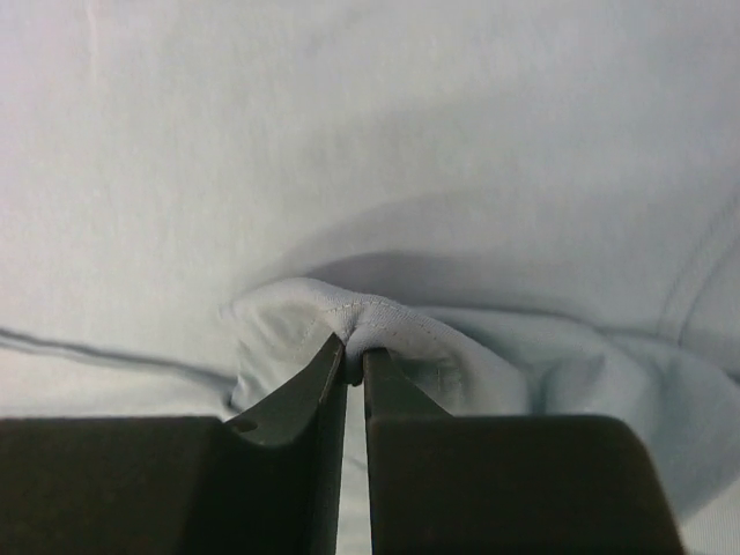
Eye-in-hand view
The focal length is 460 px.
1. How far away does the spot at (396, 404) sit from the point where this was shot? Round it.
9 cm
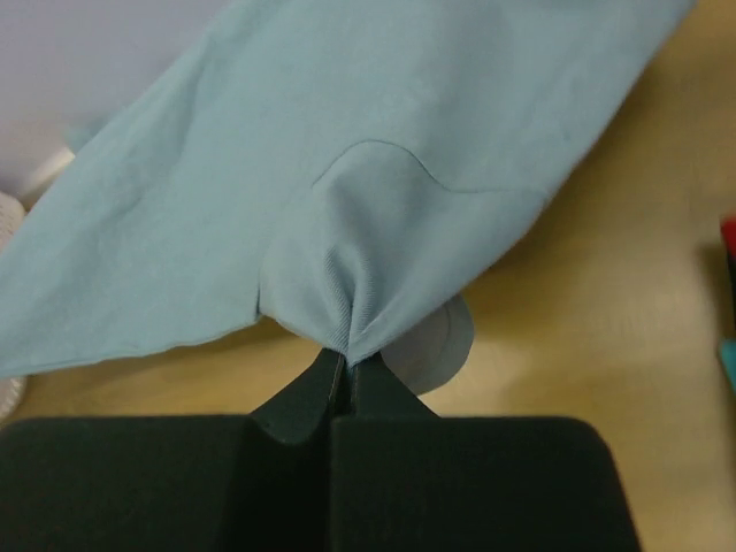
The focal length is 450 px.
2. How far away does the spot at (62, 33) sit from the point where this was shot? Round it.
43 cm
